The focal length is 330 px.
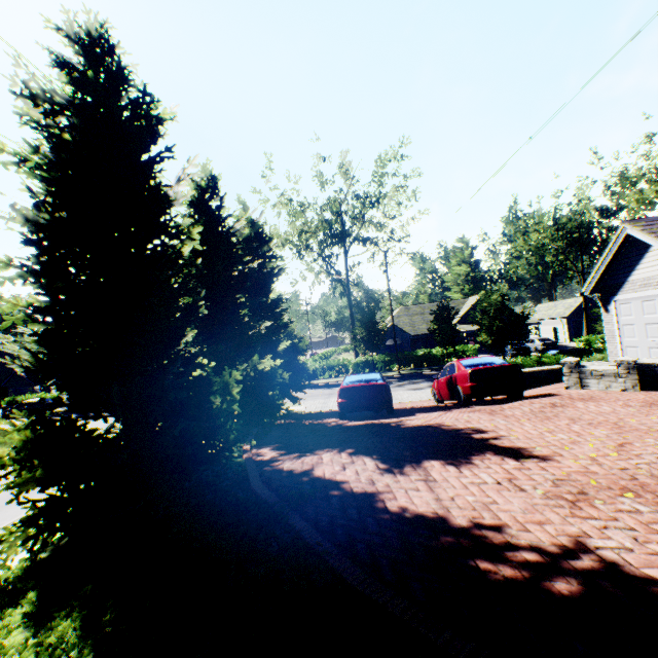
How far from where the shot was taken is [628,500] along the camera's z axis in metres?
4.00

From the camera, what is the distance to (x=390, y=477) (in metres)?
5.46

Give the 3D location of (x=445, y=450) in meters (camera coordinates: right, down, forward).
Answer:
(2.24, 2.34, 6.33)

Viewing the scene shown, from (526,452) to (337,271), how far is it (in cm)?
3560

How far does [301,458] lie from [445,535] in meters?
3.76

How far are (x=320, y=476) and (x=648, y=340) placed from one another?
1469 centimetres

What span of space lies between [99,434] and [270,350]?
11550 millimetres

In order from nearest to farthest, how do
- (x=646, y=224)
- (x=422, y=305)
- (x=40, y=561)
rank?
1. (x=40, y=561)
2. (x=646, y=224)
3. (x=422, y=305)

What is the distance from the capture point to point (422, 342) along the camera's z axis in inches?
1750

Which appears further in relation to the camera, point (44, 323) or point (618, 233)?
point (618, 233)

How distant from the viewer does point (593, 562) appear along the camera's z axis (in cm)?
309

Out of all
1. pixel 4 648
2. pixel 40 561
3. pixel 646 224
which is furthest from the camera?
pixel 646 224

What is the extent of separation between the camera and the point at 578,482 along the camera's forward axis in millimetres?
4547

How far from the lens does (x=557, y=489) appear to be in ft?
14.5

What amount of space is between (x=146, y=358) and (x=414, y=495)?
645 centimetres

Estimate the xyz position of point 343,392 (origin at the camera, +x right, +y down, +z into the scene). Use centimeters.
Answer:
(51, 215, 1120)

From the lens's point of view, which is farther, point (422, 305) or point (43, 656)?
point (422, 305)

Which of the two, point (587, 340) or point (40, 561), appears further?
point (587, 340)

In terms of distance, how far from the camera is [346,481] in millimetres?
5504

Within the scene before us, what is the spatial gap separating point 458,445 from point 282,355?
42.0 ft

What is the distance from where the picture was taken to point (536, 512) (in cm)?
399

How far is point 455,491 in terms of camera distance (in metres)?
4.72

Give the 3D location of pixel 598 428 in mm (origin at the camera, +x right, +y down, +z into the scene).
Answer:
(5335, 1961, 6504)
